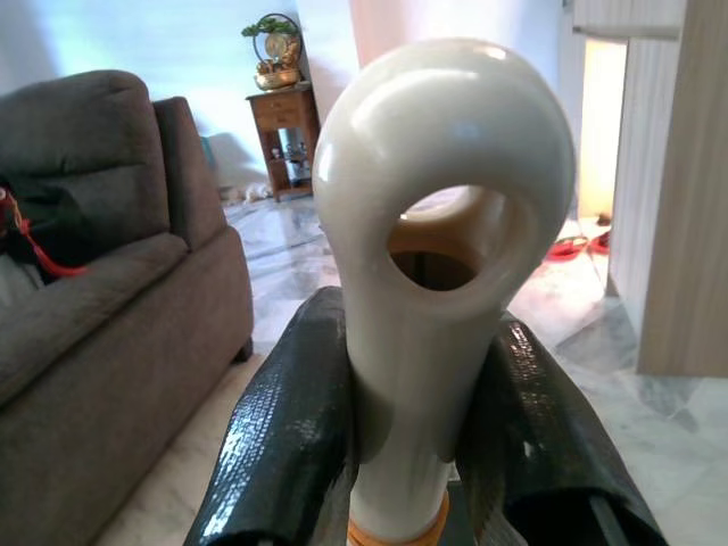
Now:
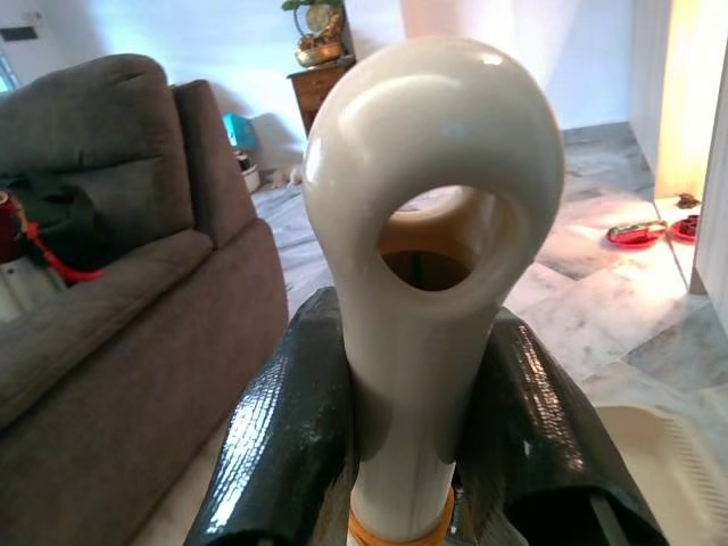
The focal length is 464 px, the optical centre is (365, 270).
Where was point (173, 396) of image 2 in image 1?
[151, 386]
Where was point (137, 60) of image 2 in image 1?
[123, 76]
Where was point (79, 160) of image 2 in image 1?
[60, 165]
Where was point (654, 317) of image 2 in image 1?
[578, 316]
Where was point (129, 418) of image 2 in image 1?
[110, 404]
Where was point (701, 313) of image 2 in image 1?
[614, 312]
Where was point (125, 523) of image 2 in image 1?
[104, 506]
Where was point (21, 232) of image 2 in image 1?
[9, 228]
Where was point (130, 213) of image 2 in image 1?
[112, 215]
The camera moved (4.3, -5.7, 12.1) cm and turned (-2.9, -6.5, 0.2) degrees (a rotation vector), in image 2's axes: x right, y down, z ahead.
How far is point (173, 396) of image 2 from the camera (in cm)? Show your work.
In image 1: (151, 386)
Lens distortion: small
Corrected for the turn = (151, 386) rotated by (2.9, 6.5, -0.2) degrees = (214, 357)
Parallax in x = 214 - 173 = 41 px
Pixels from centre = 214 - 365 = -151 px
Depth = (focal length * move right - pixels from centre * move ahead) / parallax = (464 * 4.3 - (-151) * 12.1) / 41 = (1995.2 - (-1827.1)) / 41 = 3822.3 / 41 = 93.2 cm
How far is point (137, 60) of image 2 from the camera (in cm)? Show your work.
In image 1: (123, 76)
Lens distortion: small
Corrected for the turn = (123, 76) rotated by (2.9, 6.5, -0.2) degrees = (181, 59)
Parallax in x = 181 - 137 = 44 px
Pixels from centre = 181 - 365 = -184 px
Depth = (focal length * move right - pixels from centre * move ahead) / parallax = (464 * 4.3 - (-184) * 12.1) / 44 = (1995.2 - (-2226.4)) / 44 = 4221.6 / 44 = 95.9 cm
